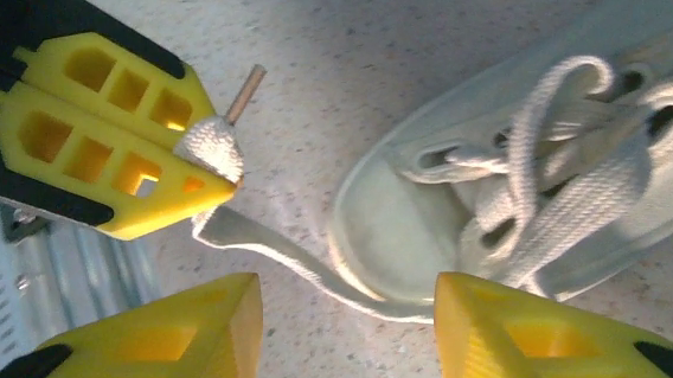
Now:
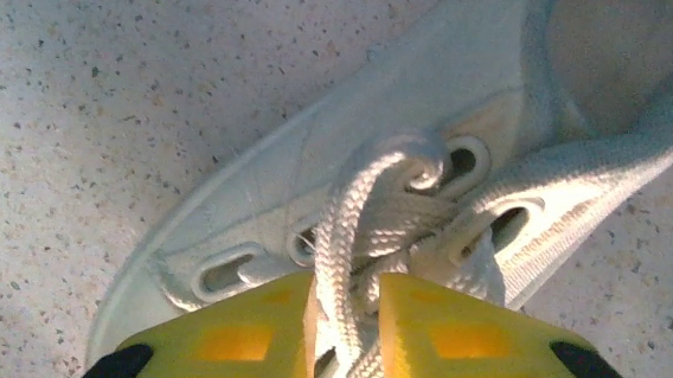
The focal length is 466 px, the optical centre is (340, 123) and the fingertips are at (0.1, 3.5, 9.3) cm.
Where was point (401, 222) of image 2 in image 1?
[578, 117]
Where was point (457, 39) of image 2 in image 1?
out of view
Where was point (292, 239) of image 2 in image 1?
[490, 137]
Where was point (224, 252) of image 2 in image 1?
[439, 144]
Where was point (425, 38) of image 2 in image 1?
[614, 2]
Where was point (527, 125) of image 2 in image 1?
out of view
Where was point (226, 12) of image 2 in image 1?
out of view
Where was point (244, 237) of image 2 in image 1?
[455, 135]
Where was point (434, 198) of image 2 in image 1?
[606, 103]
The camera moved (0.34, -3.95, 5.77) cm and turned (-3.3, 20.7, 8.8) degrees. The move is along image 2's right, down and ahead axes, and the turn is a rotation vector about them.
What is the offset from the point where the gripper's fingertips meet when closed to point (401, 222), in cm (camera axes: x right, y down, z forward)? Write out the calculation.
Same point in image 1: (578, 117)
Lens distortion: small
Without the rotation = (578, 117) rotated by (3.3, -20.7, -8.8) degrees = (388, 71)
Parallax in y = 71 - 222 = -151 px
Pixels from centre = 71 - 123 = -52 px
Depth = (focal length * move down - pixels from centre * move ahead) / parallax = (466 * (-3.95) - (-52) * 5.77) / (-151) = (-1840.7 - (-300.04)) / (-151) = -1540.66 / (-151) = 10.2 cm
Right of the camera = (x - centre x) * depth / focal length = (401 - 340) * 10.2 / 466 = 1.3 cm
Down from the camera = (y - centre y) * depth / focal length = (222 - 123) * 10.2 / 466 = 2.2 cm
Offset = (right, down, depth) - fingertips = (1.3, 2.2, 10.2) - (0.1, 3.5, 9.3) = (1.2, -1.3, 0.9) cm
Between the fingers? maybe
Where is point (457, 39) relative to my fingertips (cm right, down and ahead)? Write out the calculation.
Same point in image 1: out of view, so can't triangulate
Depth: about 11.2 cm
Right of the camera = (x - centre x) * depth / focal length = (457 - 340) * 11.2 / 466 = 2.8 cm
Down from the camera = (y - centre y) * depth / focal length = (39 - 123) * 11.2 / 466 = -2.0 cm
Offset = (right, down, depth) - fingertips = (2.8, -2.0, 11.2) - (0.1, 3.5, 9.3) = (2.7, -5.5, 1.9) cm
Between the fingers? no
